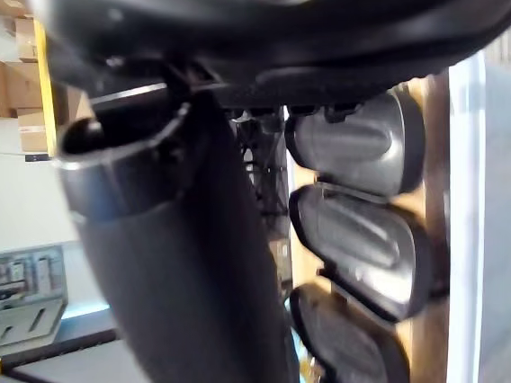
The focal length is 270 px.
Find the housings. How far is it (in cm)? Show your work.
Location: (354, 239)
Opposite edges: (297, 189), (429, 292)
Size in pixels = sqrt((429 - 297)**2 + (292 - 189)**2) = 167 px
Actual size ~ 23.8 cm
Depth = focal length * actual size / size in pixels = 270 * 23.8 / 167 = 38.5 cm
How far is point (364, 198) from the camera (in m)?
0.35
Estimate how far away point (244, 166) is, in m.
0.08
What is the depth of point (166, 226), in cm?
5.2
